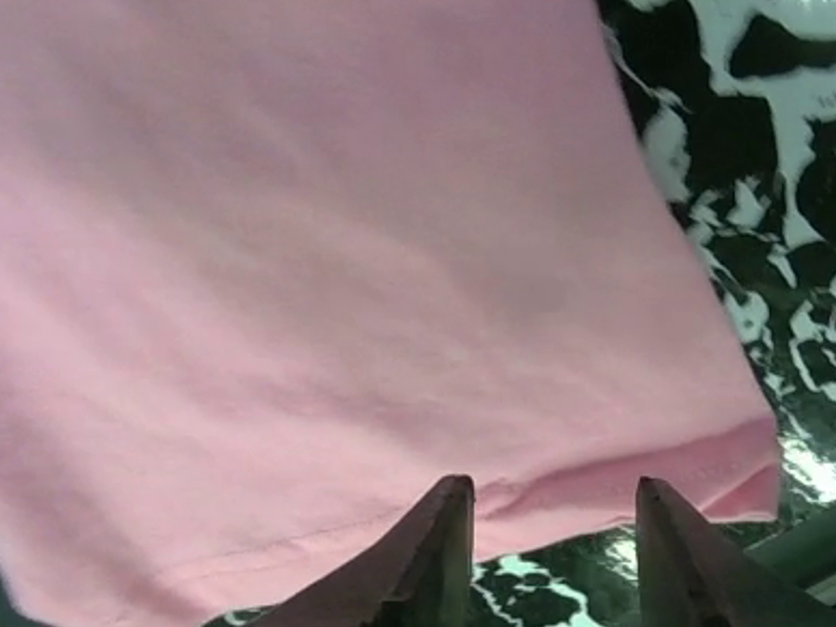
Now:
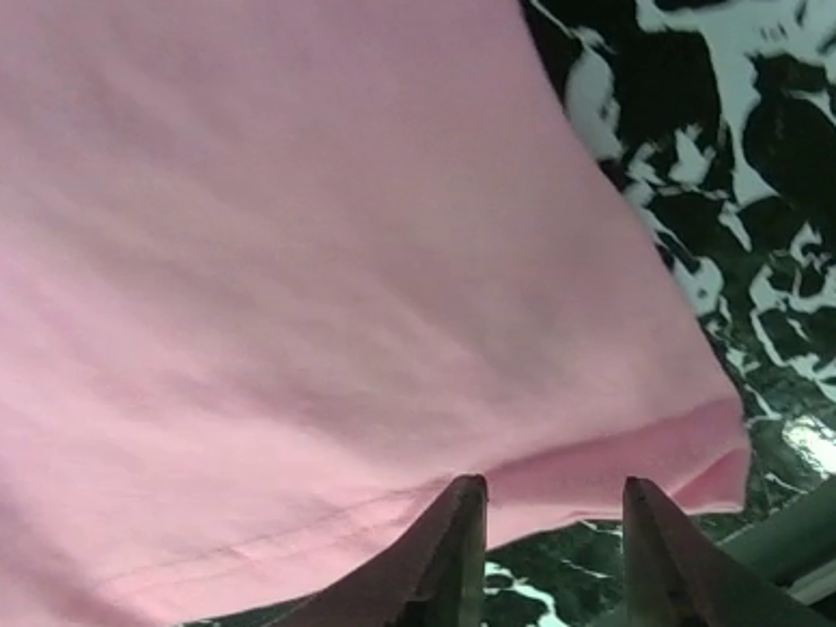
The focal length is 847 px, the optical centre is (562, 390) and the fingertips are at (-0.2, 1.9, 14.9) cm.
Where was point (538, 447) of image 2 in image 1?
[588, 456]
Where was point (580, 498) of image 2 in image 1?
[624, 504]
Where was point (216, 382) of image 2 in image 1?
[297, 387]
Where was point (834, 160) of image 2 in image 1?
out of view
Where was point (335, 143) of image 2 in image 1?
[433, 177]
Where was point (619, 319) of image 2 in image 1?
[672, 344]
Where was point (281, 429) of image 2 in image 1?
[352, 432]
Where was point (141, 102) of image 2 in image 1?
[260, 134]
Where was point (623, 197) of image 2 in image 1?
[686, 235]
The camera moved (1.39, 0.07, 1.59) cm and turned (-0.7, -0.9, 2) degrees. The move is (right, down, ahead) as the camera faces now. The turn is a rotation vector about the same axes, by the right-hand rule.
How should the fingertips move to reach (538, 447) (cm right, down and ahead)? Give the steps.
Match in image 1: (588, 456)
Lens distortion: small
Without the rotation = (588, 456) rotated by (0.7, 0.9, -2) degrees = (603, 444)
Shift in x = 603 - 538 = 65 px
Pixels from centre = 603 - 562 = 41 px
Depth = (focal length × move right - pixels from centre × move ahead) / shift = (847 × 1.39 - 41 × 1.59) / 65 = (1177.33 - 65.19) / 65 = 1112.14 / 65 = 17.1 cm
Right of the camera = (x - centre x) × depth / focal length = (538 - 562) × 17.1 / 847 = -0.5 cm
Down from the camera = (y - centre y) × depth / focal length = (447 - 390) × 17.1 / 847 = 1.2 cm
From the fingertips = (right, down, depth) - fingertips = (-0.5, 1.2, 17.1) - (-0.2, 1.9, 14.9) = (-0.3, -0.7, 2.2) cm
Would closing now pinch that exact spot? no
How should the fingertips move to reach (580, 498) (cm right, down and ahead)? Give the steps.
Match in image 1: (624, 504)
Lens distortion: small
Without the rotation = (624, 504) rotated by (0.7, 0.9, -2) degrees = (641, 491)
Shift in x = 641 - 580 = 61 px
Pixels from centre = 641 - 562 = 79 px
Depth = (focal length × move right - pixels from centre × move ahead) / shift = (847 × 1.39 - 79 × 1.59) / 61 = (1177.33 - 125.61) / 61 = 1051.72 / 61 = 17.2 cm
Right of the camera = (x - centre x) × depth / focal length = (580 - 562) × 17.2 / 847 = 0.4 cm
Down from the camera = (y - centre y) × depth / focal length = (498 - 390) × 17.2 / 847 = 2.2 cm
From the fingertips = (right, down, depth) - fingertips = (0.4, 2.2, 17.2) - (-0.2, 1.9, 14.9) = (0.6, 0.3, 2.3) cm
Would closing now pinch that exact spot? no
